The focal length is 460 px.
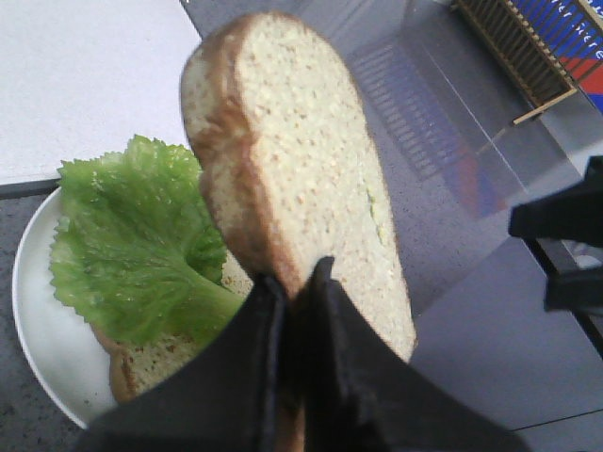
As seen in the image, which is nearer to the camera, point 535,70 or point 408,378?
point 408,378

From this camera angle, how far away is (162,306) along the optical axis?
0.247 meters

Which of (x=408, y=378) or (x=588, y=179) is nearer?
(x=408, y=378)

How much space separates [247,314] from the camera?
9.8cm

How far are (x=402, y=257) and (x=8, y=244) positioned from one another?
1.198 ft

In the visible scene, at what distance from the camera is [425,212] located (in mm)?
590

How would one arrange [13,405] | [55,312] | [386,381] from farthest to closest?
[55,312], [13,405], [386,381]

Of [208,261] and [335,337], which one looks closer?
[335,337]

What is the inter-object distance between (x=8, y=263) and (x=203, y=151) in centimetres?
18.6

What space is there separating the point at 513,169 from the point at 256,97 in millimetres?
943

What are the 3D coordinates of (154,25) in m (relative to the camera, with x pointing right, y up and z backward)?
(-0.132, 0.160, -0.416)

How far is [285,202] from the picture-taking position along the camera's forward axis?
115 millimetres

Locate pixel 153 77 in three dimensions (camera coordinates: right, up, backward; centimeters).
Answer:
(-12.2, 10.4, -38.0)

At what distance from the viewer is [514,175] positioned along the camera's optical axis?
36.71 inches

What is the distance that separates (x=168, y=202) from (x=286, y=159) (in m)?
0.165

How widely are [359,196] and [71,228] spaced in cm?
16.4

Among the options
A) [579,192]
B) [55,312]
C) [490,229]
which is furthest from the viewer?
[490,229]

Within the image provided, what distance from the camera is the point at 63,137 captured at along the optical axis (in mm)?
296

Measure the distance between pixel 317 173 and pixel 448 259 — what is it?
47.3 centimetres

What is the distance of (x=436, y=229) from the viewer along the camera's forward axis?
587 mm

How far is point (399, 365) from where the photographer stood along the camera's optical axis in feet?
0.260

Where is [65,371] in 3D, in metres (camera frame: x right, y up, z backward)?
(-0.116, -0.082, -0.229)

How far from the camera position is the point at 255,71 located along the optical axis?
0.117m
